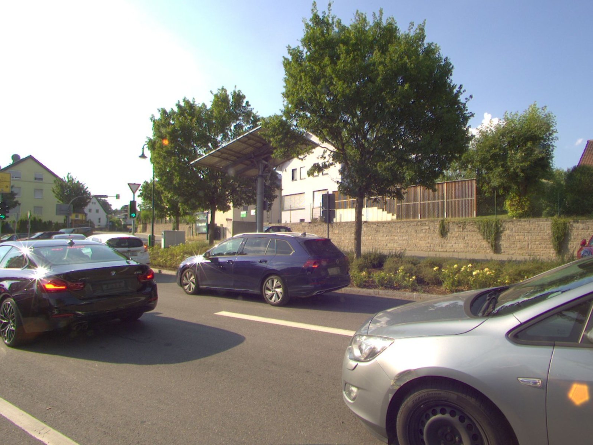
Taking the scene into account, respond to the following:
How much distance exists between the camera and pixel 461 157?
956 cm

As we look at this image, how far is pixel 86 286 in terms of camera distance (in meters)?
5.02

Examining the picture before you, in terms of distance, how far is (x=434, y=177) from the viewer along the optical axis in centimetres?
1053

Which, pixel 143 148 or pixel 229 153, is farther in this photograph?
pixel 143 148

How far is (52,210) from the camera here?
62779mm

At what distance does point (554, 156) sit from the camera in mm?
20167

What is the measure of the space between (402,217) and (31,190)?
61.2m

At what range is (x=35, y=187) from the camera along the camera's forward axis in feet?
202

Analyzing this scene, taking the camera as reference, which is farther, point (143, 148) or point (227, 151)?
point (143, 148)

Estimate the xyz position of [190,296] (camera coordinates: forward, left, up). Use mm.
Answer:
(8713, 2495, -1692)

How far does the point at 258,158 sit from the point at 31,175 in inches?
2435

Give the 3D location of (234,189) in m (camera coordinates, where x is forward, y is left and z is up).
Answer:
(20.45, 3.43, 1.75)

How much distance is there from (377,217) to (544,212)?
41.5ft

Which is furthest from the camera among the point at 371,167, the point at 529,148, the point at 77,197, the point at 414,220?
the point at 77,197

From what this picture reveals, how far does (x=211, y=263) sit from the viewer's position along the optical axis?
853 centimetres

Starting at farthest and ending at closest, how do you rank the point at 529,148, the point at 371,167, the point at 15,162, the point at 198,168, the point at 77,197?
the point at 15,162
the point at 77,197
the point at 529,148
the point at 198,168
the point at 371,167

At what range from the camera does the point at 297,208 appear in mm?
42636

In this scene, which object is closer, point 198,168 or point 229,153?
point 229,153

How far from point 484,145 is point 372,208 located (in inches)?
478

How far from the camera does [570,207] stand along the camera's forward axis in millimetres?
18897

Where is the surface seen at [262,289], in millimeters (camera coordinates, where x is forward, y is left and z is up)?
(7718, 706, -1354)

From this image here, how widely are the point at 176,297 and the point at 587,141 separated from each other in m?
44.0

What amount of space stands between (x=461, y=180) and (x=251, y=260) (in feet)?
70.6
